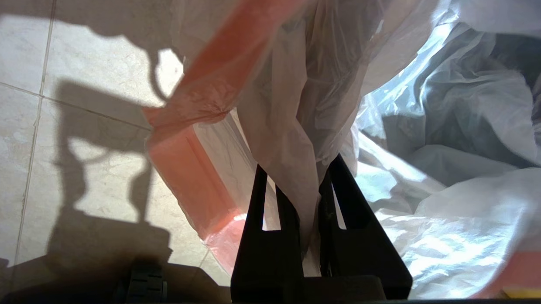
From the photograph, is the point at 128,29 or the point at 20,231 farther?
the point at 20,231

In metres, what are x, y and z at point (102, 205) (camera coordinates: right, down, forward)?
(-0.268, 0.085, 0.452)

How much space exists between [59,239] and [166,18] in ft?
1.318

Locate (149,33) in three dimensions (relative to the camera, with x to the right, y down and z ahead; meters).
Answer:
(-0.145, -0.142, 0.340)

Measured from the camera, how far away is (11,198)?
1.354ft

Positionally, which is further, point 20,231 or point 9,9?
point 20,231

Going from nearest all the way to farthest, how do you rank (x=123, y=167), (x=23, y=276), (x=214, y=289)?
(x=123, y=167) < (x=23, y=276) < (x=214, y=289)

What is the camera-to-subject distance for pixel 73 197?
0.433m

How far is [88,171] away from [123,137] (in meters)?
0.080

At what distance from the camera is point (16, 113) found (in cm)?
35.5

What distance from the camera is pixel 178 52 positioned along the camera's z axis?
359mm

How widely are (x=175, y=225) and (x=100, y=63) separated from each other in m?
0.289

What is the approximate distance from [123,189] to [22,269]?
0.808 feet

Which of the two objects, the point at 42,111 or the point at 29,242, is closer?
the point at 42,111

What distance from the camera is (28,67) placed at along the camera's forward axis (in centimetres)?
33.2

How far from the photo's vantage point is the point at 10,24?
30.7cm

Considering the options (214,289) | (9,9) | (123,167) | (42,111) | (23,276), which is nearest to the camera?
(9,9)

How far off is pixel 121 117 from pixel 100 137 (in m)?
0.044

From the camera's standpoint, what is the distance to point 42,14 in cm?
30.9

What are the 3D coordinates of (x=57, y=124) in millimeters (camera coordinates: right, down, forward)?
(-280, -37, 372)

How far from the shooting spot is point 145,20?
33.2cm

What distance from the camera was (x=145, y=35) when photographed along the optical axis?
34.0 cm

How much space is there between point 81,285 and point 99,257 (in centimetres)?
8.7
